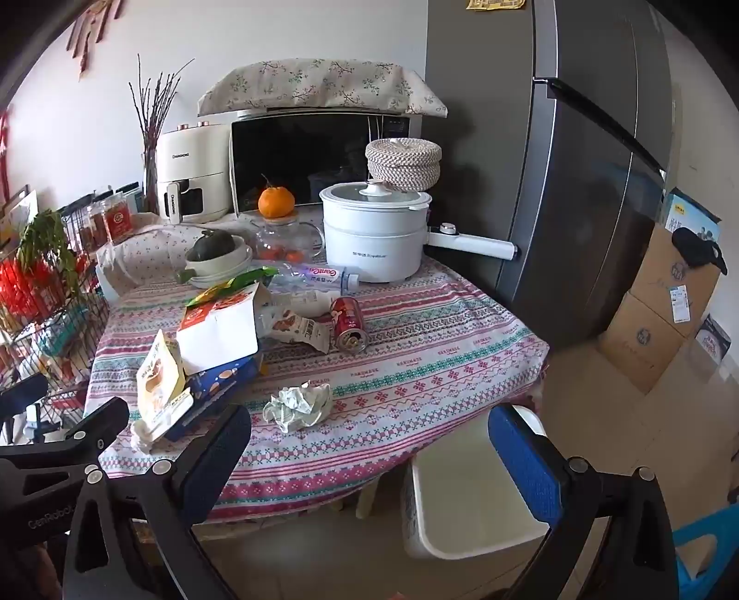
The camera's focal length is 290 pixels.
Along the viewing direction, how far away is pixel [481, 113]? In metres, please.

0.544 metres

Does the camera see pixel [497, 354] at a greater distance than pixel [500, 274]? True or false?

false

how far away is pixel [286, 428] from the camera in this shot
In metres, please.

0.302 metres

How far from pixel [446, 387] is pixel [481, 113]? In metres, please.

0.679 metres

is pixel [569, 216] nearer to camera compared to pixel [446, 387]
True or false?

false

